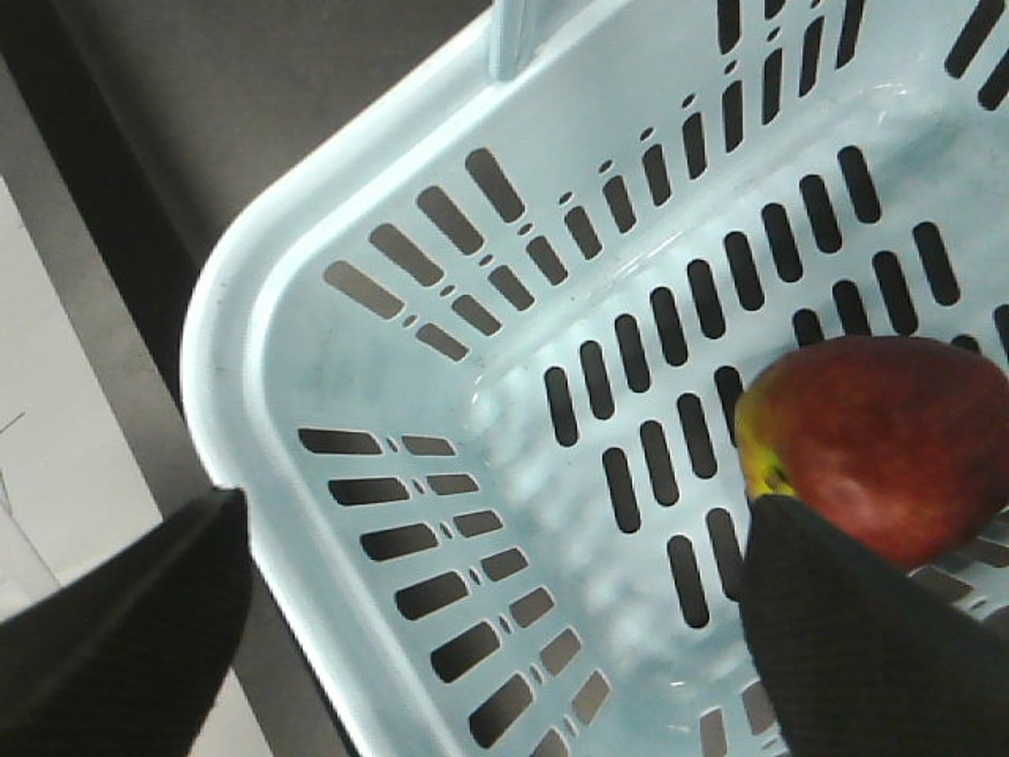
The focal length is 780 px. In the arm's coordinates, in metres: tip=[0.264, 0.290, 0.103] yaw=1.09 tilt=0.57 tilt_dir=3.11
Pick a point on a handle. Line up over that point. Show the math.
Handle: pixel (524, 24)
Where the gripper would land: (632, 499)
Error right in the picture ≈ -0.007 m
Error up in the picture ≈ 0.107 m
Picture right, in the arm's axes = (cos(yaw), sin(yaw)) = (cos(1.09), sin(1.09)) = (0.462, 0.887)
Picture up, in the arm's axes = (-sin(yaw), cos(yaw)) = (-0.887, 0.462)
Move = error right · picture right + error up · picture up = -0.007 · (0.462, 0.887) + 0.107 · (-0.887, 0.462) = (-0.098, 0.043) m
Target = tip + move = (0.264, 0.290) + (-0.098, 0.043) = (0.166, 0.333) m
Distance to move = √((-0.098)² + 0.043²) = 0.107 m
Lined up before moving (within 0.02 m)? 0.107 ≥ 0.02, so no
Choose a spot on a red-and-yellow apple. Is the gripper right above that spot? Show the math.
Red-and-yellow apple: pixel (880, 429)
Where the gripper would land: (632, 499)
Error right in the picture ≈ 0.077 m
Error up in the picture ≈ 0.025 m
Picture right, in the arm's axes = (cos(yaw), sin(yaw)) = (cos(1.09), sin(1.09)) = (0.462, 0.887)
Picture up, in the arm's axes = (-sin(yaw), cos(yaw)) = (-0.887, 0.462)
Move = error right · picture right + error up · picture up = 0.077 · (0.462, 0.887) + 0.025 · (-0.887, 0.462) = (0.013, 0.080) m
Target = tip + move = (0.264, 0.290) + (0.013, 0.080) = (0.277, 0.370) m
Distance to move = √(0.013² + 0.080²) = 0.081 m
Lined up (within 0.02 m)? 0.081 ≥ 0.02, so no
